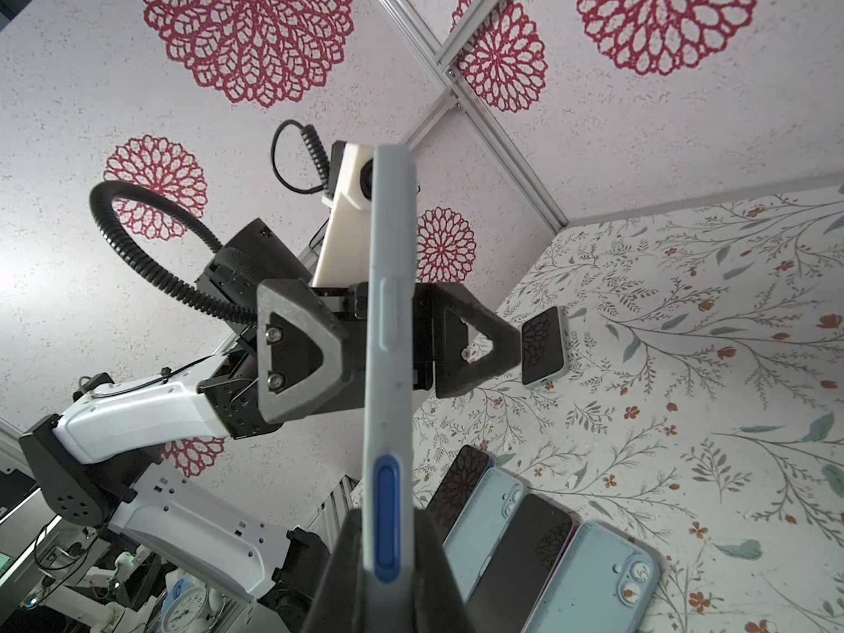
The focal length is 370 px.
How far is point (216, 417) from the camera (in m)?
0.303
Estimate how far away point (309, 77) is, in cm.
71.8
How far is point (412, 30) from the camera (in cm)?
73.2
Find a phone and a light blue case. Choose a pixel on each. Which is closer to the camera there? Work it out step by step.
Phone: pixel (531, 548), depth ≈ 38.7 cm
Light blue case: pixel (586, 619), depth ≈ 31.7 cm
Comparison: 31.7 < 38.7
Closer: light blue case
